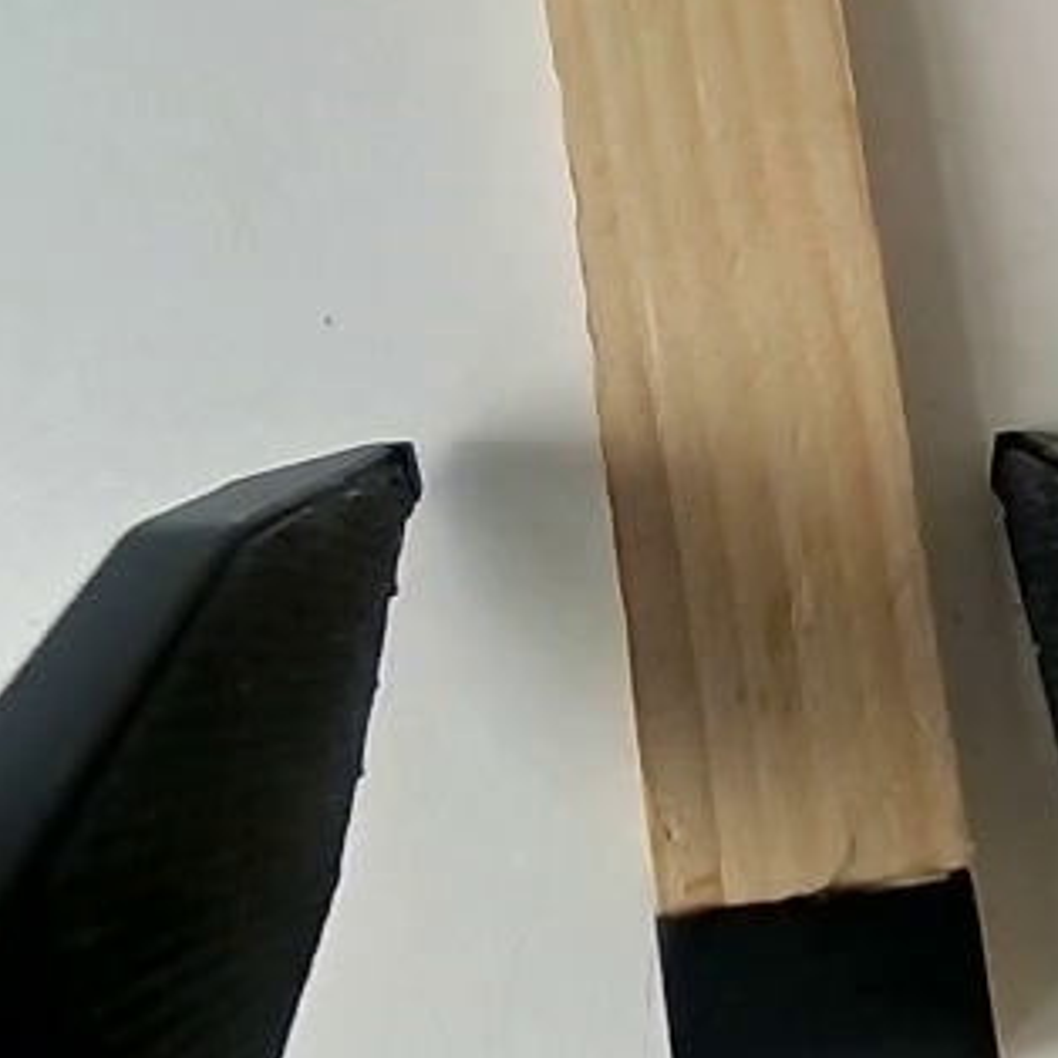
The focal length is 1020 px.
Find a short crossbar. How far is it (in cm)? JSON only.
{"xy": [726, 200], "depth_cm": 9.6}
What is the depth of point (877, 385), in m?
0.093
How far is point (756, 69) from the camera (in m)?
0.097
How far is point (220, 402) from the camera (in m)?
0.109
